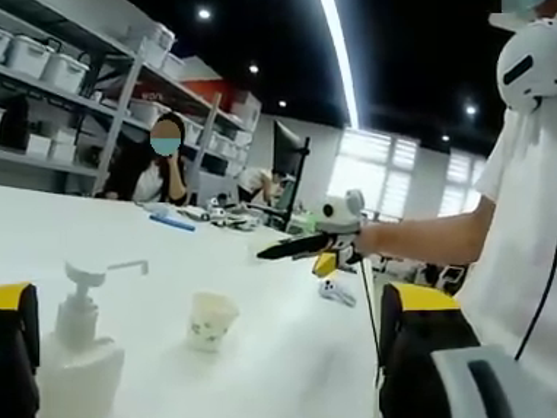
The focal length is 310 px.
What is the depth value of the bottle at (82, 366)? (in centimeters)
about 17.3 cm
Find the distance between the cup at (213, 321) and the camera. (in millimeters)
about 445 mm
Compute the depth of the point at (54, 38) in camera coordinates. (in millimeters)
about 1836 mm
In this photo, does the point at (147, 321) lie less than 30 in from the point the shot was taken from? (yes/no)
yes
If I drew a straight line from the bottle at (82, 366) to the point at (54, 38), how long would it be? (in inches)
about 113.5 in
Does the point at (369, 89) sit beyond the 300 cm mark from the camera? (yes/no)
yes
